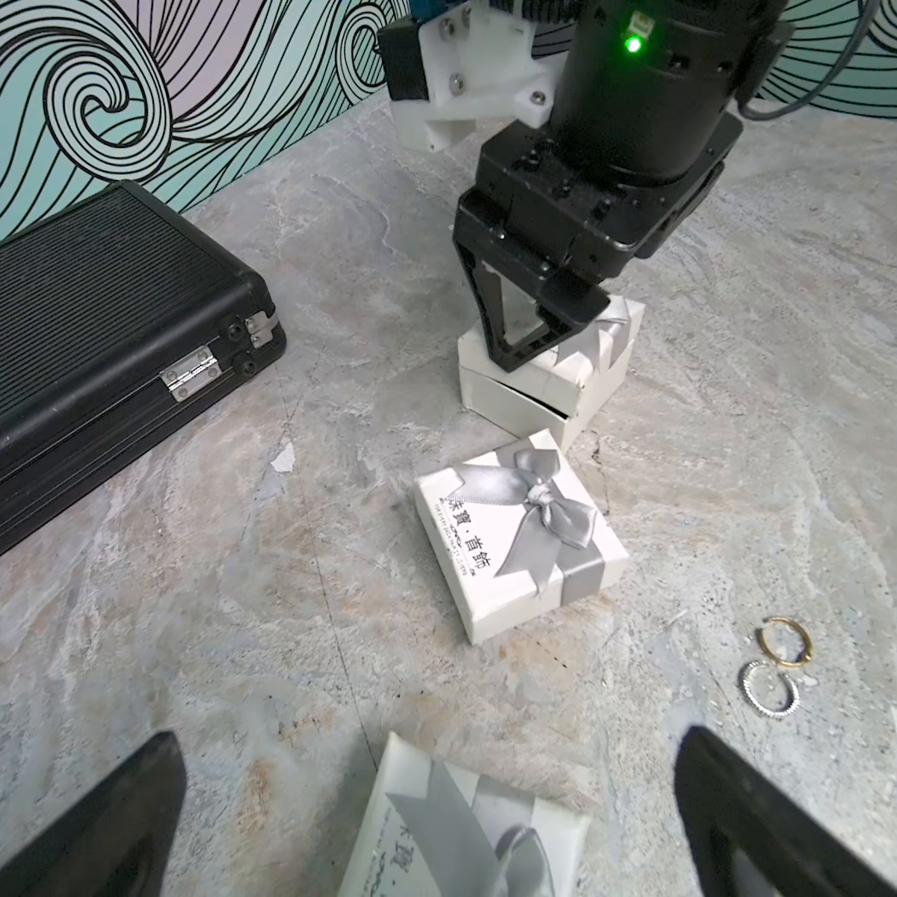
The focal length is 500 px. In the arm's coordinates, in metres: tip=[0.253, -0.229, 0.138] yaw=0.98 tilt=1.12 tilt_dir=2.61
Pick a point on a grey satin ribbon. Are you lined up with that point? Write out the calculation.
Grey satin ribbon: pixel (468, 833)
Going straight down, the gripper lands at: (468, 796)
Gap right in the image ≈ -0.001 m
Gap up in the image ≈ -0.010 m
Image right, in the arm's axes = (cos(yaw), sin(yaw)) = (cos(0.98), sin(0.98)) = (0.557, 0.830)
Image up, in the arm's axes = (-sin(yaw), cos(yaw)) = (-0.830, 0.557)
Move = gap right × image right + gap up × image up = -0.001 × (0.557, 0.830) + (-0.010) × (-0.830, 0.557) = (0.008, -0.006) m
Target = tip + move = (0.253, -0.229) + (0.008, -0.006) = (0.261, -0.235) m
Distance to move = √(0.008² + (-0.006)²) = 0.010 m
Lined up (within 0.02 m)? 0.010 < 0.02, so yes
